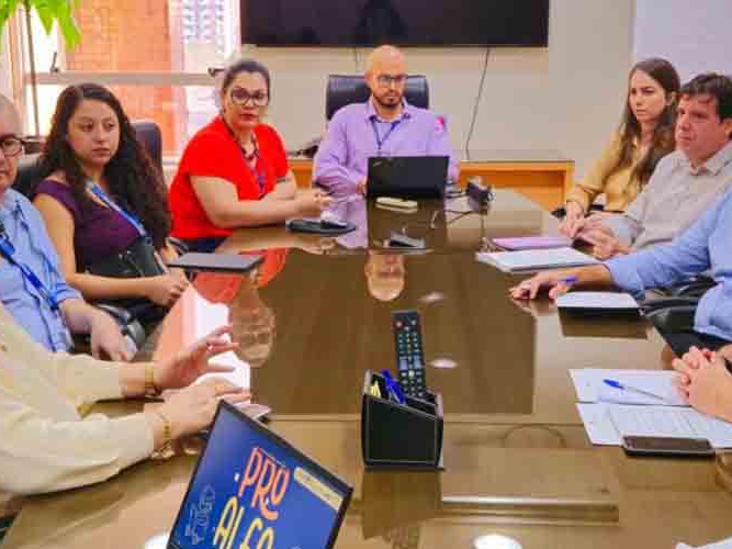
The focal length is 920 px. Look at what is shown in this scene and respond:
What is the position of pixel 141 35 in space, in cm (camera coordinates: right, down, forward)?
(-146, -155, 600)

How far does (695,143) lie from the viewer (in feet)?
9.42

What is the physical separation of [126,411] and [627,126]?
2812mm

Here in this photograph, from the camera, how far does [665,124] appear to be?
11.9 ft

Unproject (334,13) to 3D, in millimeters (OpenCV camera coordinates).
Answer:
(-194, -1590, 5609)

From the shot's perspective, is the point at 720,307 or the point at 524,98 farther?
the point at 524,98

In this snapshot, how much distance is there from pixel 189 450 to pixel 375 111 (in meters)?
3.02

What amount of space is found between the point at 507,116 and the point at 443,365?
4.26 metres

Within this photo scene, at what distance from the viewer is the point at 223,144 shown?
11.1 feet

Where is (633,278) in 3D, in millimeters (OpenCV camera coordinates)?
(704, 10, 2405)

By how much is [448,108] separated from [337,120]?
5.65 ft

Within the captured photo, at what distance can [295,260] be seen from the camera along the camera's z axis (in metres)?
2.67

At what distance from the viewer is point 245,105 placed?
344 cm

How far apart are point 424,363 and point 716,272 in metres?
1.21

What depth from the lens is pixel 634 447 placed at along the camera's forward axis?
1.35 m

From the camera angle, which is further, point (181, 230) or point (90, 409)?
point (181, 230)

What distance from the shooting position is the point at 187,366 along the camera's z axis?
1635mm

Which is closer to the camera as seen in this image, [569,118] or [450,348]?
[450,348]

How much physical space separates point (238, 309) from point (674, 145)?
2.14 meters

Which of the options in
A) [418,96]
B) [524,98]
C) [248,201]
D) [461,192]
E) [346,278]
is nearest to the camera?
[346,278]

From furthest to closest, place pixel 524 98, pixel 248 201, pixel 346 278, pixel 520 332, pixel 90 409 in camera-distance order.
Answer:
pixel 524 98, pixel 248 201, pixel 346 278, pixel 520 332, pixel 90 409

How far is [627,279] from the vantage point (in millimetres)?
2394

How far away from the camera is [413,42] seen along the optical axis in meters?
5.68
